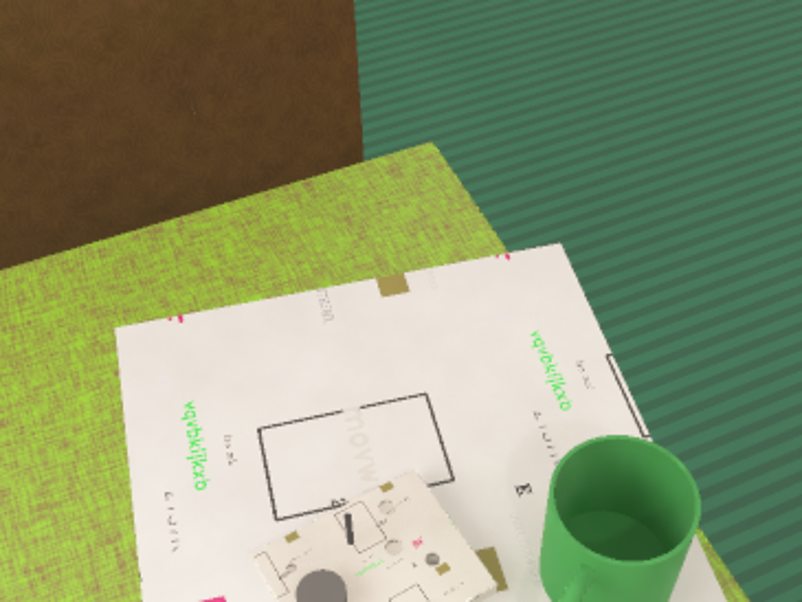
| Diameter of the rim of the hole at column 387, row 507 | 10 millimeters |
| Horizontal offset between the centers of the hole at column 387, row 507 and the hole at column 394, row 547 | 26 millimeters |
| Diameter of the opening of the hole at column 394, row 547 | 10 millimeters |
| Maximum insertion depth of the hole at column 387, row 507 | 3 millimeters |
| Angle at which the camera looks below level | 49 degrees |
